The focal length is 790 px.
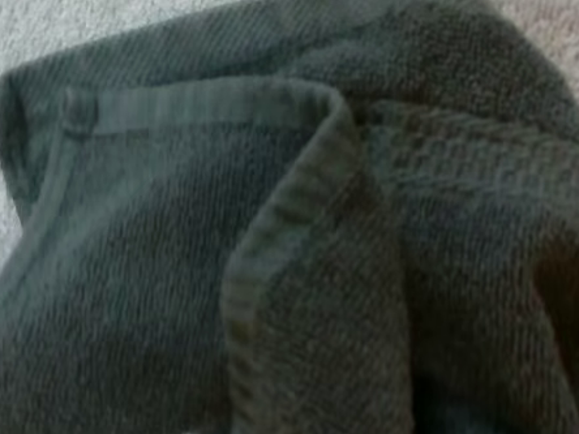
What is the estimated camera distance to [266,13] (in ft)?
0.716

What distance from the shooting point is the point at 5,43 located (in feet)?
0.860

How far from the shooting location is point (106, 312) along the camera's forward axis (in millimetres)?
172

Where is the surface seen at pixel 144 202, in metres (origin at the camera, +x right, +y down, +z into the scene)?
(-0.033, -0.003, 0.178)

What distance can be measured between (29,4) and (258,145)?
0.128 m

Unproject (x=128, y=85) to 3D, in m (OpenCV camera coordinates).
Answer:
(-0.039, -0.032, 0.193)

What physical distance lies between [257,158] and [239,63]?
0.027 metres

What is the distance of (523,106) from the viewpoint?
0.174 metres

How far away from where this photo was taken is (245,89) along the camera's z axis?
0.181 m

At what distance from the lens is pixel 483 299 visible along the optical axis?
0.157 meters

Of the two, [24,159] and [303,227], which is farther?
[24,159]

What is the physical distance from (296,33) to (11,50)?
119 millimetres

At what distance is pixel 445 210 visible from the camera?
16.3 cm

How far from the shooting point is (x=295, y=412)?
14.1cm

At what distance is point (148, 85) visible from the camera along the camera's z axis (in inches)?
7.53

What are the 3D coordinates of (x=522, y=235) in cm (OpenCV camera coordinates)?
(4.6, 0.4, 16.1)

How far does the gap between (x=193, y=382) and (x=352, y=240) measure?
4.8cm

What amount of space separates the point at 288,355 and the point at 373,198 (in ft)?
0.120

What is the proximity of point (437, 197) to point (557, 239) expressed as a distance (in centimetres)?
2.5
